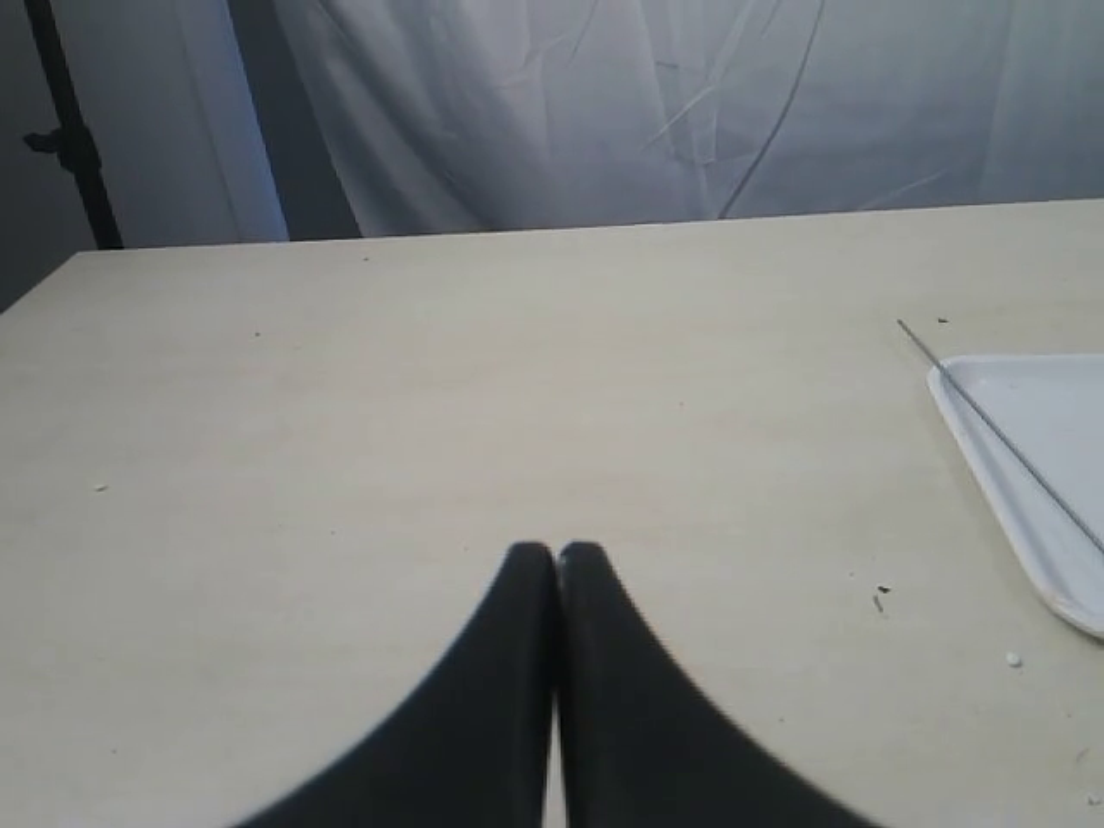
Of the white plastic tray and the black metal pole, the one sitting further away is the black metal pole.
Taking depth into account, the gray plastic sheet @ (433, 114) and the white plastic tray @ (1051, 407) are 58.1 cm apart.
